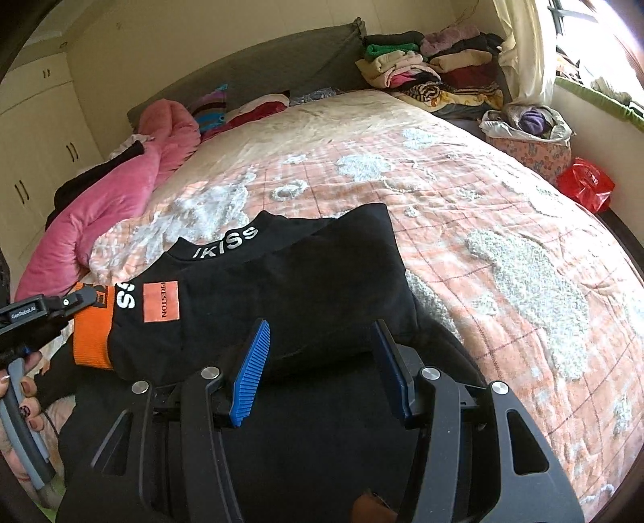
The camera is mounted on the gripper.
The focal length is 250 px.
> What depth would a depth sensor at the camera report for the spot at pixel (140, 426)?
43 millimeters.
> Find the distance between the black sweatshirt at (302, 274) and the camera.
227 millimeters.
> Estimate the camera's range to the peach quilt at (483, 209).
245 millimeters.
> How much extra distance from the camera does the spot at pixel (404, 69) have compared with the spot at pixel (256, 160)?
437 millimeters.
> depth of the spot at pixel (525, 219)
213 millimeters.
> Range to the pink duvet at (112, 193)?
525 millimeters.
> Find the distance between the spot at pixel (416, 311) and the camera.
157 millimeters.
